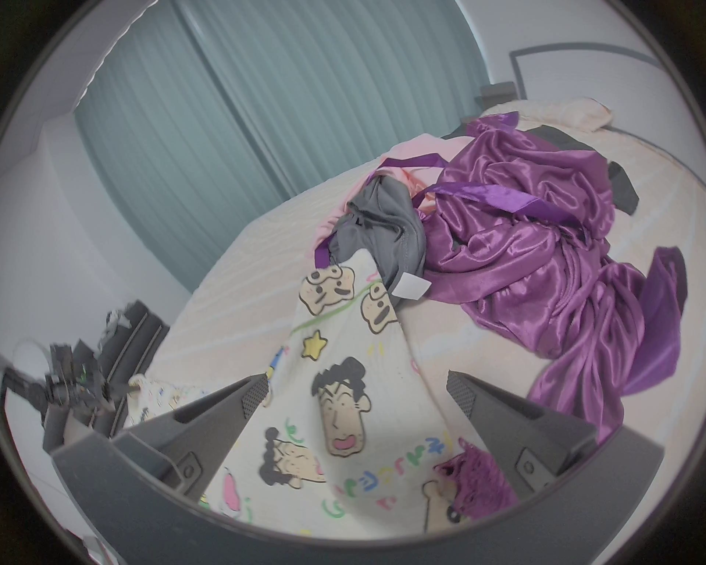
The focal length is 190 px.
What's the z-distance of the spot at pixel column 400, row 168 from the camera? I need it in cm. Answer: 20.5 cm
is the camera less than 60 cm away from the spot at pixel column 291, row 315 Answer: yes
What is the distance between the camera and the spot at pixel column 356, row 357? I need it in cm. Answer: 12.2 cm
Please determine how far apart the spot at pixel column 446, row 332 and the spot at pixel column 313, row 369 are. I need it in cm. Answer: 10.6 cm
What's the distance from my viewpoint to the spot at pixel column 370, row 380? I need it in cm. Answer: 10.9 cm
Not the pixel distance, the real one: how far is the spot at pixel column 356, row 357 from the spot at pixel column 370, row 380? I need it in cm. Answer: 1.8 cm
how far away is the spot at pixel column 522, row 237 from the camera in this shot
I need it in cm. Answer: 10.9 cm
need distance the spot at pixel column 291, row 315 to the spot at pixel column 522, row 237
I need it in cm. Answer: 25.1 cm
